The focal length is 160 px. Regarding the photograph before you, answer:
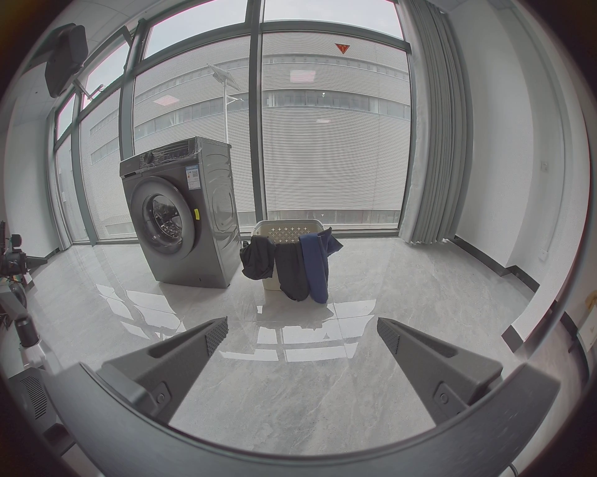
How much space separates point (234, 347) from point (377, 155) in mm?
1761

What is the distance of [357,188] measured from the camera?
4.768 feet

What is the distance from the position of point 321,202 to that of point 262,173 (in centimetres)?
60.3

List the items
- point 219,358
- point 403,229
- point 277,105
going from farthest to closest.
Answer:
1. point 403,229
2. point 277,105
3. point 219,358

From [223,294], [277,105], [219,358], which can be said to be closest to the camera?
[219,358]

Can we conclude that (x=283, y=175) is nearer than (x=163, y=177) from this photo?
No

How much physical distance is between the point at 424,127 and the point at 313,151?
0.99m

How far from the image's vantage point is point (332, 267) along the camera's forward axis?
3.645 feet

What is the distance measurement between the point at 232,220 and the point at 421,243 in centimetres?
172.6

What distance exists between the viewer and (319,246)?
2.416ft

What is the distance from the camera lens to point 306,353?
1.855ft

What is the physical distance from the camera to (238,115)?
1.10 m

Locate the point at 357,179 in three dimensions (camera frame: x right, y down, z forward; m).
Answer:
(0.543, -0.552, 1.417)

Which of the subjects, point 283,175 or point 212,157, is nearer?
point 212,157

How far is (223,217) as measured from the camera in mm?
869

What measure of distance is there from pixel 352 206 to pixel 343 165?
0.40 metres

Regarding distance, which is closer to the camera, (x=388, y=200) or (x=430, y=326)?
(x=430, y=326)

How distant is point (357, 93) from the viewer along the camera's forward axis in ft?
3.54

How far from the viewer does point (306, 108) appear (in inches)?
44.89

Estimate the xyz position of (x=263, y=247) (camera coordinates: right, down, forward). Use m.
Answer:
(-0.165, 0.039, 0.736)

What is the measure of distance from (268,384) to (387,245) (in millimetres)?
1411

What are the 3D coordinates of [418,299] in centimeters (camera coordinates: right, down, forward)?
(68.9, 35.6, 77.5)

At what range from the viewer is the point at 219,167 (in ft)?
2.58
